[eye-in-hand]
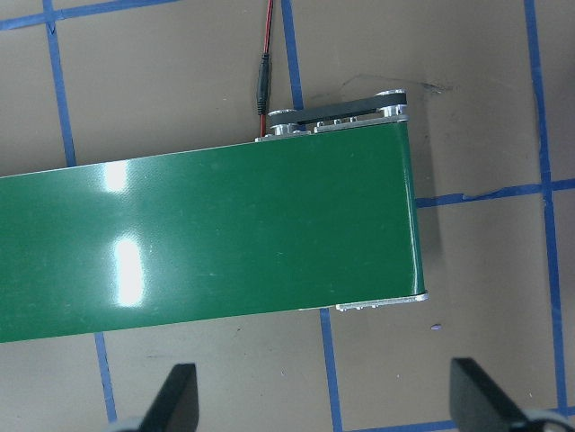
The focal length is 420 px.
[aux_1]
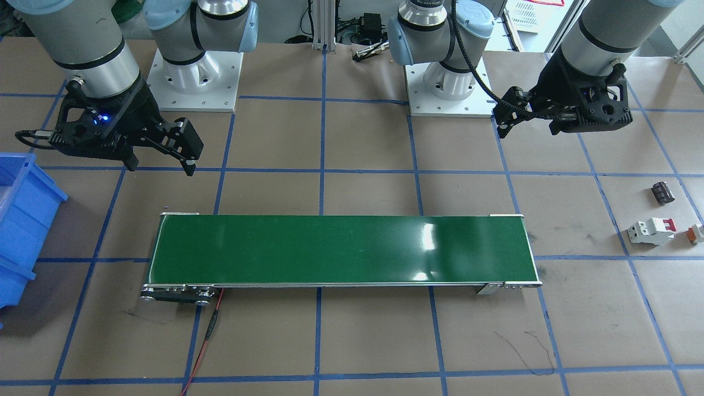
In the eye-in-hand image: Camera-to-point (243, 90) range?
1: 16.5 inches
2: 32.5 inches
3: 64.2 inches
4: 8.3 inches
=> 1
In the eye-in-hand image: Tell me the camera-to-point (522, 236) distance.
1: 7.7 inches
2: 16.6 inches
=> 2
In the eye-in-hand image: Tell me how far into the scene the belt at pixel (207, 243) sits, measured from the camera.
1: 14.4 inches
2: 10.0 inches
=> 1
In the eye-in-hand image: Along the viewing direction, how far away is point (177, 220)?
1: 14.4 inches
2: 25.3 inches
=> 1
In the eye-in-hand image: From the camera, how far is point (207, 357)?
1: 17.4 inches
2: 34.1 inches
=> 1
